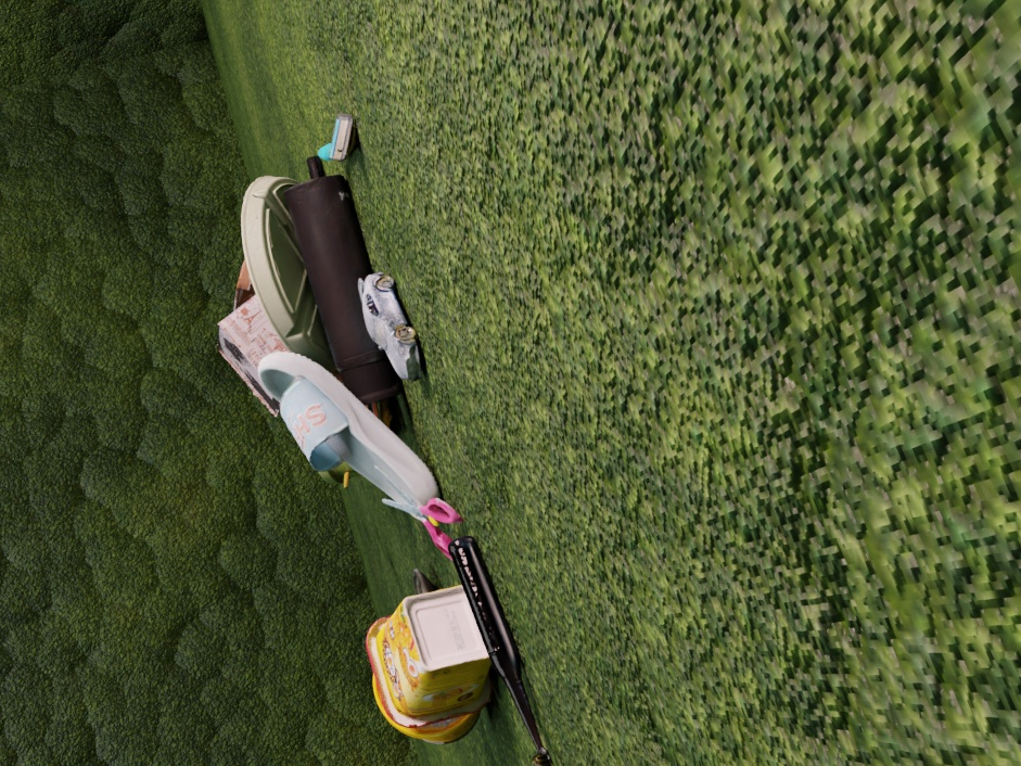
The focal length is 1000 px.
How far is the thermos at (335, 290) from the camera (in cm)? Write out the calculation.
Edge pixels: (312, 178), (380, 400)
Physical span across the view ≈ 25.2 cm
Span in pixels = √((380 − 312)² + (400 − 178)²) = 232 px
Depth = focal length × physical span ÷ span in pixels = 1000 × 25.2 ÷ 232 = 108.6 cm
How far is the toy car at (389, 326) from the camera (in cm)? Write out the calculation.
Edge pixels: (367, 275), (412, 380)
Physical span across the view ≈ 10.7 cm
Span in pixels = √((412 − 367)² + (380 − 275)²) = 114 px
Depth = focal length × physical span ÷ span in pixels = 1000 × 10.7 ÷ 114 = 93.9 cm
